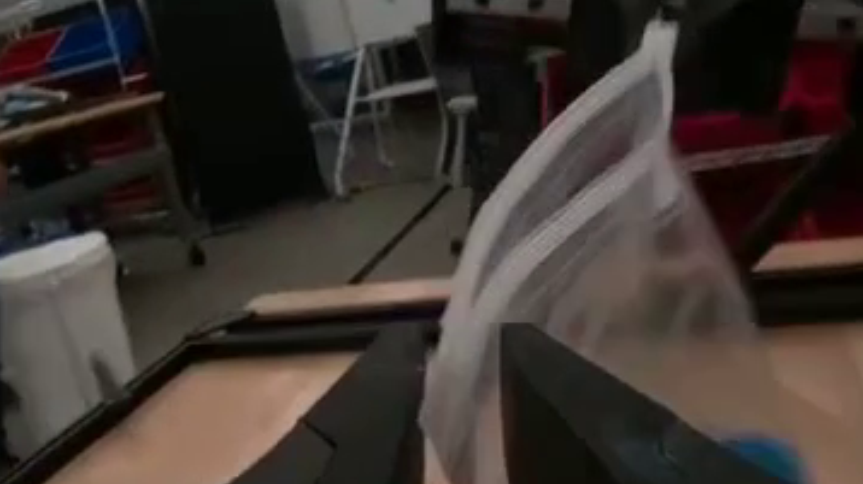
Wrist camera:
(1) The plastic bag located at (615,275) — left of the gripper or not?
A) Yes B) No
Solution: B
(2) So how far away from us is the plastic bag located at (615,275) in this picture?
A) 75 mm B) 308 mm C) 152 mm
Solution: C
